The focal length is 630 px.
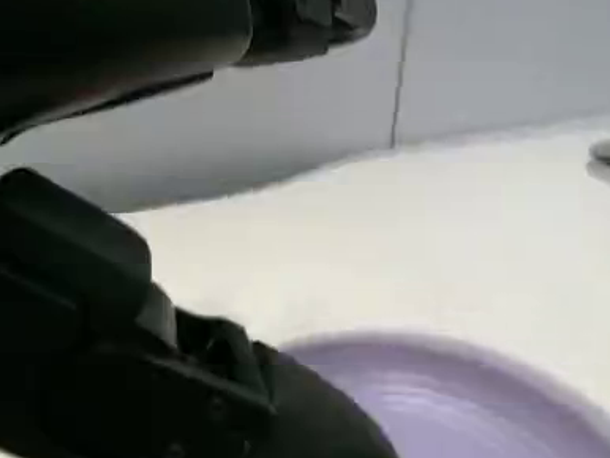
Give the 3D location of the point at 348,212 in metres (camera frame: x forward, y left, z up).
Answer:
(0.411, -0.028, 0.011)

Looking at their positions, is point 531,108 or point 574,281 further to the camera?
point 531,108

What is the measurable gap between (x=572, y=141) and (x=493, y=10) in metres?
0.114

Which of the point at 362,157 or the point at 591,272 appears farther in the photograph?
the point at 362,157

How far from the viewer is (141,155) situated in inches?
17.46

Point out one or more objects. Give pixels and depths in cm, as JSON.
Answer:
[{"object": "plate", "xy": [553, 441], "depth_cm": 25.2}]

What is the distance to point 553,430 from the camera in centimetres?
25.6

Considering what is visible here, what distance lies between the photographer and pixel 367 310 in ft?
1.082

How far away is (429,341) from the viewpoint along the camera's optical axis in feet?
0.931

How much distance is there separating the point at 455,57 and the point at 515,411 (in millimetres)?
285

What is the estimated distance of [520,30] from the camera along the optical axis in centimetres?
46.7

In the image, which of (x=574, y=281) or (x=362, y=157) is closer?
(x=574, y=281)

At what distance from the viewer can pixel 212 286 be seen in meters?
0.354

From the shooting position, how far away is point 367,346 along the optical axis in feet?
0.927

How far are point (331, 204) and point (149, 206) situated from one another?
14.1 centimetres

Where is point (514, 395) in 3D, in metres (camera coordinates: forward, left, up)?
(0.270, -0.088, -0.070)

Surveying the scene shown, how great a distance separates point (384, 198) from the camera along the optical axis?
424 mm

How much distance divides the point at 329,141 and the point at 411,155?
0.062 metres
